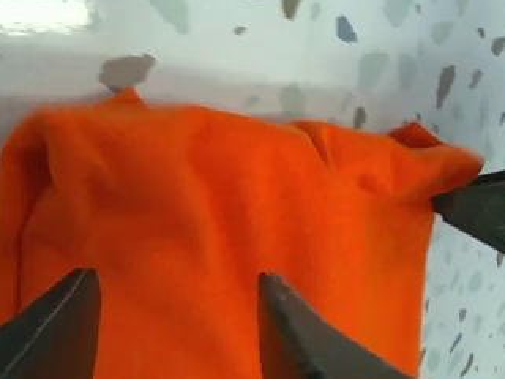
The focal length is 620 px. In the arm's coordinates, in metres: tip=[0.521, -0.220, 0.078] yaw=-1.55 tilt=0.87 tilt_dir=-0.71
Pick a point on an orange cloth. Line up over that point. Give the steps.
Orange cloth: pixel (180, 201)
Where the gripper would land: (113, 247)
Offset right in the picture ≈ 0.017 m
Offset up in the picture ≈ 0.012 m
Picture right, in the arm's axes = (cos(yaw), sin(yaw)) = (cos(-1.55), sin(-1.55)) = (0.021, -1.000)
Picture up, in the arm's axes = (-sin(yaw), cos(yaw)) = (1.000, 0.021)
Move = offset right × picture right + offset up × picture up = 0.017 × (0.021, -1.000) + 0.012 × (1.000, 0.021) = (0.012, -0.017) m
Target = tip + move = (0.521, -0.220) + (0.012, -0.017) = (0.533, -0.237) m
Length of the move = √(0.012² + (-0.017)²) = 0.021 m
Already lined up (within 0.02 m)? 0.021 ≥ 0.02, so no
